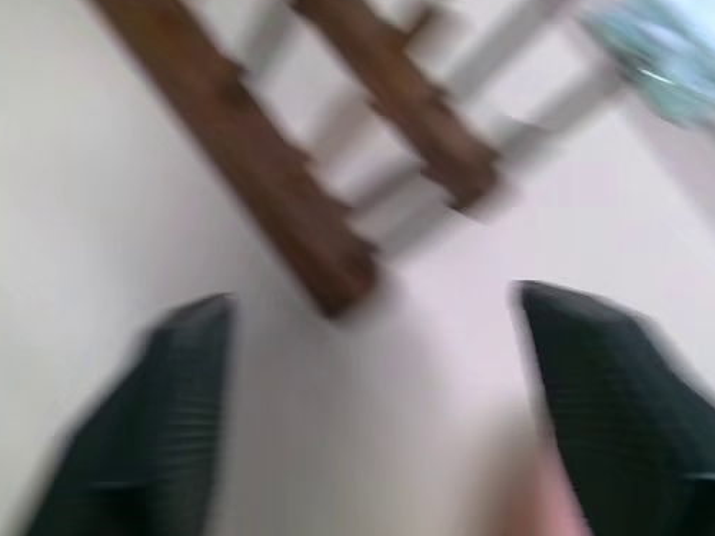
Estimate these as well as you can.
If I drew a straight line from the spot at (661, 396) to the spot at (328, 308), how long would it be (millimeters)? My estimate is 137 millimeters.
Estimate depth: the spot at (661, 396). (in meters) That's 0.069 meters.
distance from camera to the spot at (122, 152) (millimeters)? About 193 millimeters from the camera.
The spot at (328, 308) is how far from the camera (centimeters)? It's 19.8 centimeters away.
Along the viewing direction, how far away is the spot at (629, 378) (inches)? That's 2.8 inches.
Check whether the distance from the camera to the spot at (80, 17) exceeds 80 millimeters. yep
